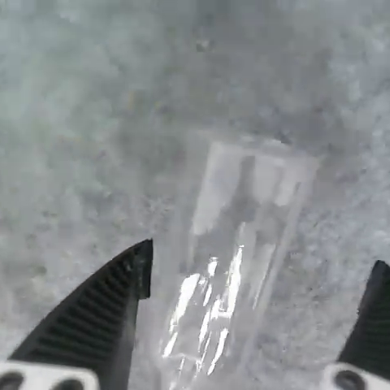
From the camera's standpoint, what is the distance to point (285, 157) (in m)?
0.14

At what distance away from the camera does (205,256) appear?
0.518ft

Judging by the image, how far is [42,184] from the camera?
0.499ft

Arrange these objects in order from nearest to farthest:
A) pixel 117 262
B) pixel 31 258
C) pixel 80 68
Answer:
pixel 117 262
pixel 80 68
pixel 31 258

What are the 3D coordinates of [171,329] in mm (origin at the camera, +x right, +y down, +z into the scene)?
(-11, 62, 170)

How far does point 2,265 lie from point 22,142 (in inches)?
2.27

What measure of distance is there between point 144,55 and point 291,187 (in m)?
0.07

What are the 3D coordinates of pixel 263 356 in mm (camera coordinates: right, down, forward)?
(32, 75, 172)

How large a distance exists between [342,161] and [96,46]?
0.10 metres

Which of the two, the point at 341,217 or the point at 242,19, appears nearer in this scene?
the point at 242,19

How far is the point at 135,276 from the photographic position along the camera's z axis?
11.2 centimetres

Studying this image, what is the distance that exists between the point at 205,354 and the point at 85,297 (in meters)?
0.09

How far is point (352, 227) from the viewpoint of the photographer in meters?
0.15

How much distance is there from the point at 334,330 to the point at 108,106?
0.14 meters

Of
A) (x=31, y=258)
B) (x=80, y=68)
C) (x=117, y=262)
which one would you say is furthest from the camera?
(x=31, y=258)

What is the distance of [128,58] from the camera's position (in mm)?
135

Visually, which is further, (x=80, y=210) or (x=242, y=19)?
(x=80, y=210)

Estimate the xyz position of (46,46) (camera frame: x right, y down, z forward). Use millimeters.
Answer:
(-55, -55, 136)

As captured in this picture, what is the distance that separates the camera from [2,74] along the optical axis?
0.14 meters

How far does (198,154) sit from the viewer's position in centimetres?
14.4

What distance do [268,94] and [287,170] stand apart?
0.03m

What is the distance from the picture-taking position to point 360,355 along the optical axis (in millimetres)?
83

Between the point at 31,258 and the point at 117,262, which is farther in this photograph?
the point at 31,258
